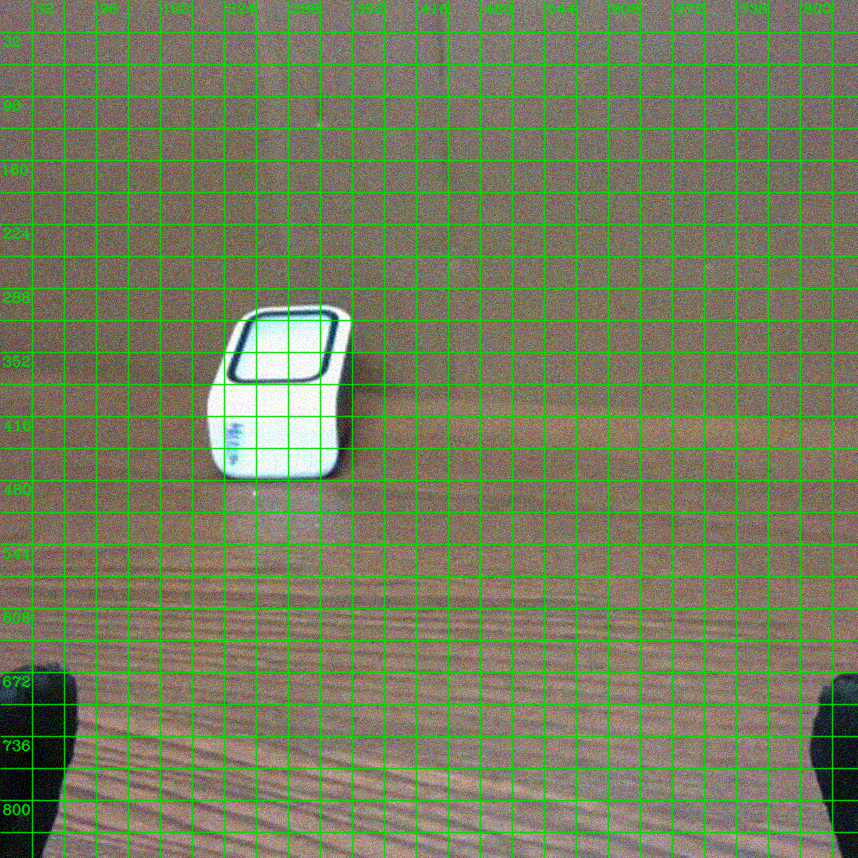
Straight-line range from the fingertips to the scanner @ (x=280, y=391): 445 mm.
